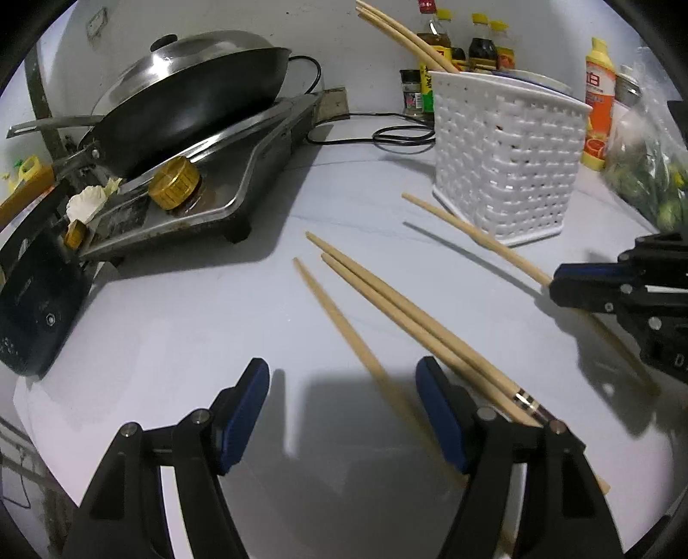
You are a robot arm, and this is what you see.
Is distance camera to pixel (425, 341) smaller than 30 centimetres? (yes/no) Yes
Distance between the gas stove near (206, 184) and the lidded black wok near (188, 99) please 11.4 centimetres or so.
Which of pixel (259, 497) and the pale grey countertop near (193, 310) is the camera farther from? The more distant is the pale grey countertop near (193, 310).
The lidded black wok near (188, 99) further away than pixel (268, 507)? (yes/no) Yes
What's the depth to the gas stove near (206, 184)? 16.2 centimetres, roughly.
